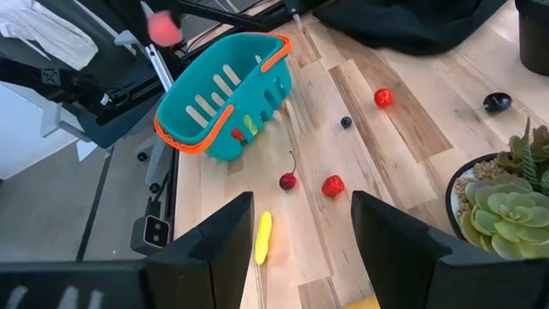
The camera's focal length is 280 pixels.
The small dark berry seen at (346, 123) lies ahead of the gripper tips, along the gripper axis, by 29.5 cm.
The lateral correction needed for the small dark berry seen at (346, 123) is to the right.
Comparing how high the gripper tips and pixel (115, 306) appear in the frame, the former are higher.
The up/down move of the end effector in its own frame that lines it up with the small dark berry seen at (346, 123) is 4.2 cm down.
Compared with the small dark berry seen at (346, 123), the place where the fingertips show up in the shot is lower.
